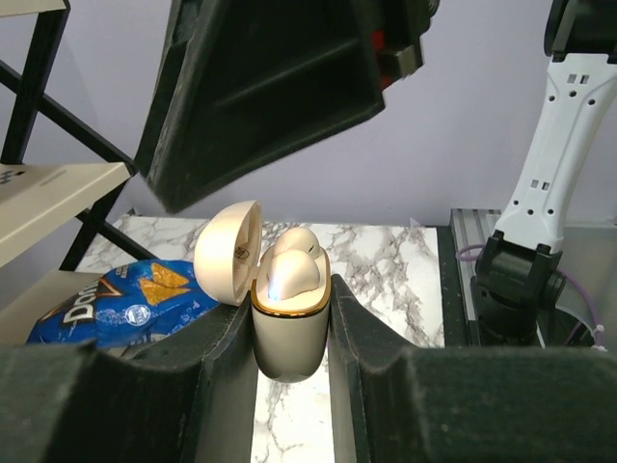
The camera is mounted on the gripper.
depth of the surface at <401, 85>
Use mm. Answer in JSON. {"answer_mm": 643}
depth of the surface at <409, 287>
Use mm. Answer in JSON. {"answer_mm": 590}
depth of the surface at <166, 350>
Use mm. Answer in JSON. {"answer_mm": 76}
depth of the surface at <515, 313>
Use mm. Answer in JSON. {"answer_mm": 444}
